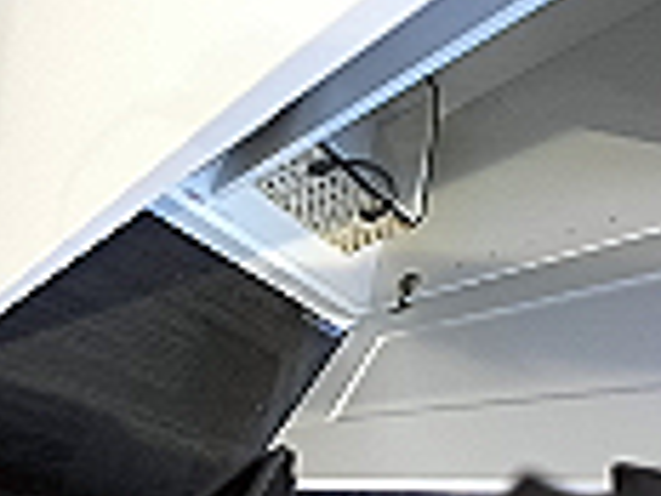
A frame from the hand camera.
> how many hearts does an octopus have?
Three
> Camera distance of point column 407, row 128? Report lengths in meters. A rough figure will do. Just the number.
1.09
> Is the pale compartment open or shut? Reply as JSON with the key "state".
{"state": "open"}
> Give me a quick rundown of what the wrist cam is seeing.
A blurry, tilted view into what looks like a pale cabinet or compartment, with a perforated light-coloured panel and some thin dark rod or cable shapes near its far corner. A large dark panel fills the lower left and a plain off-white surface covers the upper left. A few black shapes, possibly gripper parts, poke in along the bottom edge.
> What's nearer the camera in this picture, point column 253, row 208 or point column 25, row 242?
point column 25, row 242
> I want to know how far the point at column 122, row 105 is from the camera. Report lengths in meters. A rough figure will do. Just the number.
0.22
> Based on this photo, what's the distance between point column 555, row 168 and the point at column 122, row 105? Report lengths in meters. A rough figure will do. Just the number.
0.78
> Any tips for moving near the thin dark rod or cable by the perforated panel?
Go slow, avoid snagging it.
